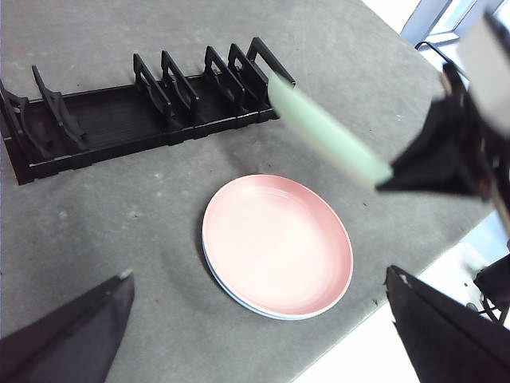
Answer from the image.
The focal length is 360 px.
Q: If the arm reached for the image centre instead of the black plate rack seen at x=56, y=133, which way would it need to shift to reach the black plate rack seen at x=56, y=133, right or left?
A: left
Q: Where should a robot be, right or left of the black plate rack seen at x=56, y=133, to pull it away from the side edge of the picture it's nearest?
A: right
